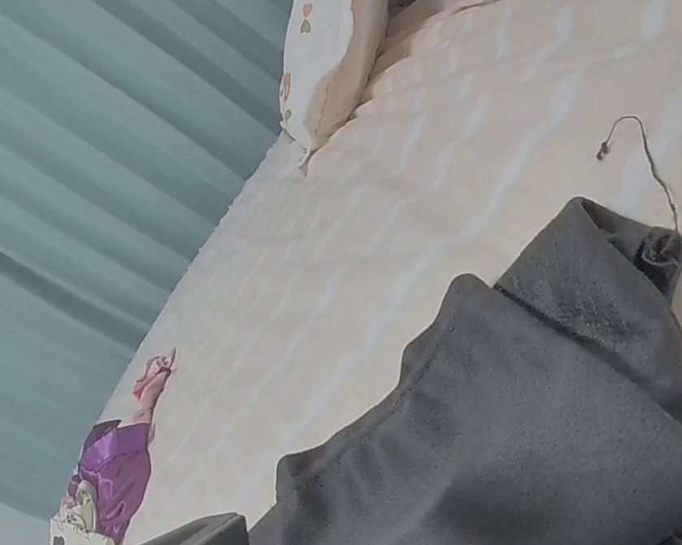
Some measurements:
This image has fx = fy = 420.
camera proximity the spot at (x=597, y=127) vs the spot at (x=582, y=268) ... the spot at (x=582, y=268)
the spot at (x=212, y=98) / the spot at (x=597, y=127) distance ... 61.1 inches
the spot at (x=635, y=77) vs the spot at (x=114, y=81) closest ... the spot at (x=635, y=77)
depth order the spot at (x=212, y=98) vs the spot at (x=483, y=165) - farther ... the spot at (x=212, y=98)
the spot at (x=392, y=351) distance from viewpoint ... 8.1 inches
estimated 3D distance, the spot at (x=483, y=165) to the spot at (x=392, y=351) ... 4.7 inches
